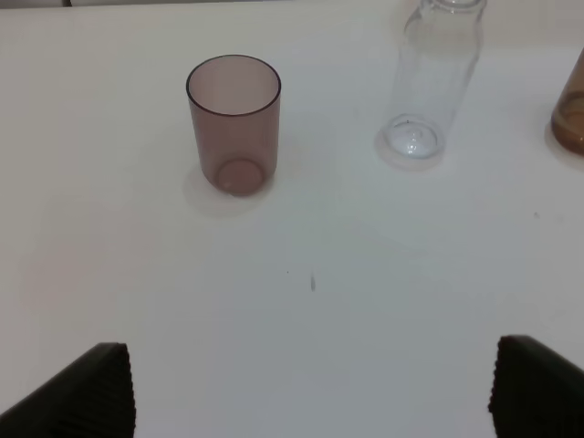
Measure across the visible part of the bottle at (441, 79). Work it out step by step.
Physical size ≈ 6.0 cm
Edge pixels: (397, 70), (467, 85)
Size in the image = √((467 − 397)² + (85 − 70)²) = 72 px
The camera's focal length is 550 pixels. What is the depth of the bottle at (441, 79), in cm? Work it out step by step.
Distance = focal length × physical size ÷ size in the image = 550 × 6.0 ÷ 72 = 45.8 cm
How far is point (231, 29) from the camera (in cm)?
63.1
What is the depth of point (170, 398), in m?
0.359
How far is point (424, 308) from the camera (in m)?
0.415
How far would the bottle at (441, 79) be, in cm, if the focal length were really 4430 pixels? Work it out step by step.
Distance = focal length × physical size ÷ size in the image = 4430 × 6.0 ÷ 72 = 369.2 cm
